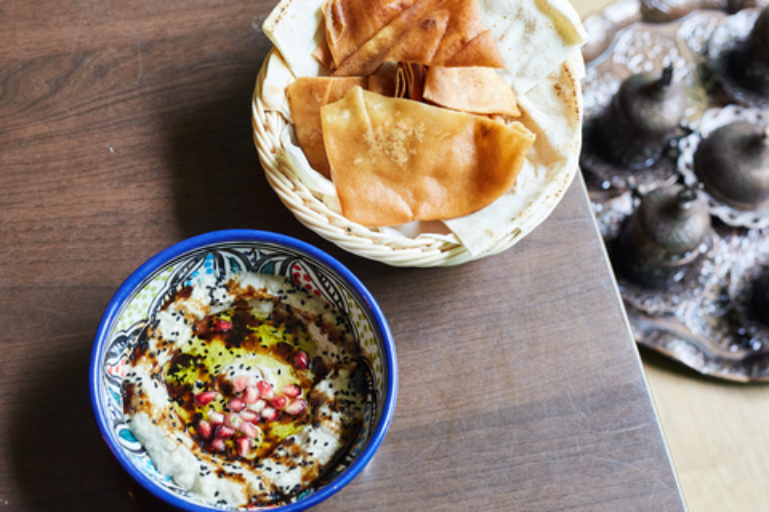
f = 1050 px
### So how far away from us is the flatbread at (417,159) in this picture (metres)?
0.659

### What's the camera's distance to the wicker basket (metres)?
0.624

### How long is the flatbread at (417,159) in reality (metres)?
0.121

